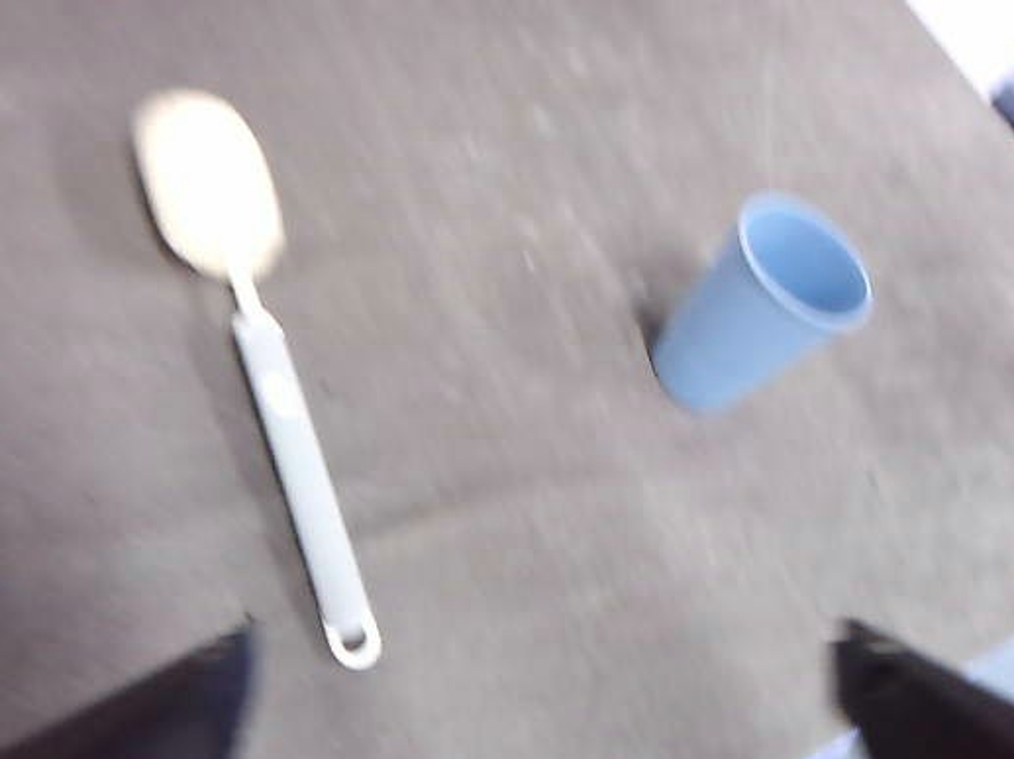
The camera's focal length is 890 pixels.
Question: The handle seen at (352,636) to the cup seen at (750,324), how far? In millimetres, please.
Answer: 247 mm.

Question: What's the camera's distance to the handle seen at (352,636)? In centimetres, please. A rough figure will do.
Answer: 36 cm.

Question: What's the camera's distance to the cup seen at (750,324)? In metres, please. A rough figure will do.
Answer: 0.45 m.

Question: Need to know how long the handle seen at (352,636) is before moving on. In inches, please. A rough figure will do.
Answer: 7 in.

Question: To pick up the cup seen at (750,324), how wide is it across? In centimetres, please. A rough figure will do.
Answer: 7 cm.

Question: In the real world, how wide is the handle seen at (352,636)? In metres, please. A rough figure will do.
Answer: 0.02 m.

